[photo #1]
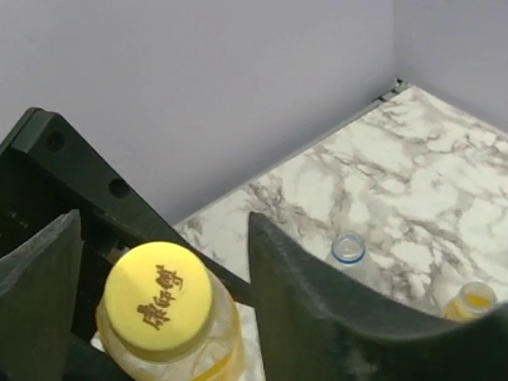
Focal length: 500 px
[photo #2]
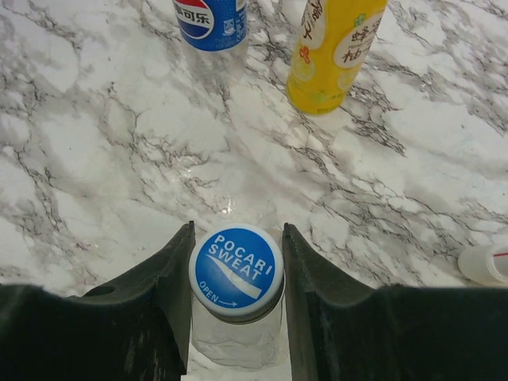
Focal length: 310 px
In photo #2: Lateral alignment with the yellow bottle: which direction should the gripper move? right
